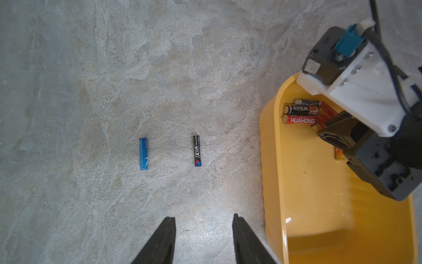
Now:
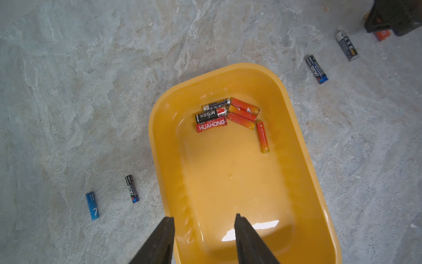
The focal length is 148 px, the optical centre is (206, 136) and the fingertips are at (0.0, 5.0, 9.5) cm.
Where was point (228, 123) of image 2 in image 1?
[316, 123]
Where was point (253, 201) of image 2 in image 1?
[318, 200]
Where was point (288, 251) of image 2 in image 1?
[341, 250]
